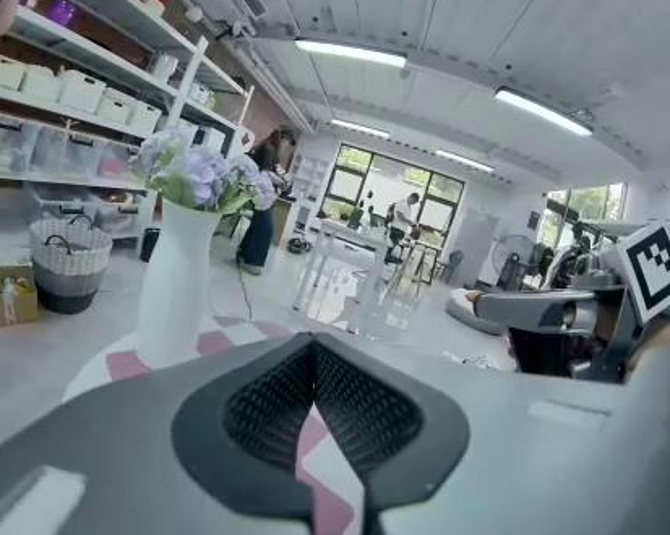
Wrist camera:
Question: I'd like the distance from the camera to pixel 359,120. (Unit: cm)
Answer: About 424.4cm

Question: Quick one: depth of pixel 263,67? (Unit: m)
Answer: About 2.587m

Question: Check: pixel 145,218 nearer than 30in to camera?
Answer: No

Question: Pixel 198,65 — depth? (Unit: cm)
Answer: About 156.3cm

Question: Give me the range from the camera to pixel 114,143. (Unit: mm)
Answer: About 1139mm

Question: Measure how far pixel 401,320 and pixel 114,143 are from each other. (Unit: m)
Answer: About 3.031m

